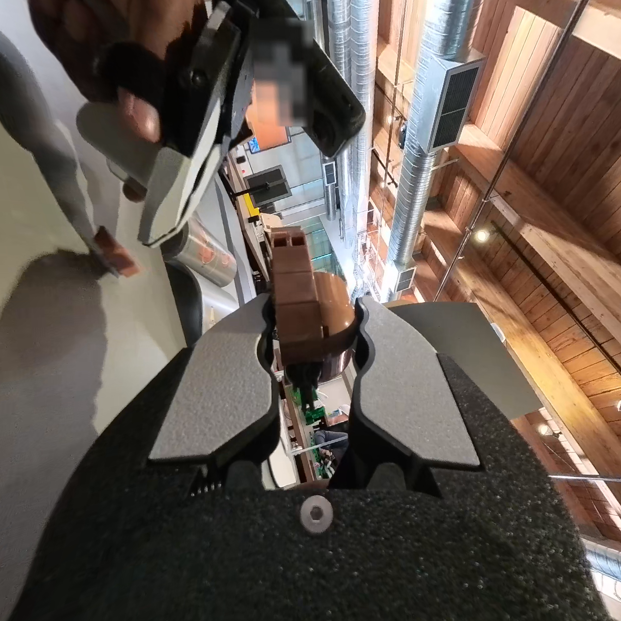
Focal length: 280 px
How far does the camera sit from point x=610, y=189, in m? 2.15
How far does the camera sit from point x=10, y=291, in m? 0.12
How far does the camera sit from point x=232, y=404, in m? 0.07
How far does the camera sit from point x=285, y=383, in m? 1.58
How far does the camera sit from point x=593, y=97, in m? 2.08
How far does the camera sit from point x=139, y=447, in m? 0.06
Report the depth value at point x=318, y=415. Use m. 2.03
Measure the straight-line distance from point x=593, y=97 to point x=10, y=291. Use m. 3.33
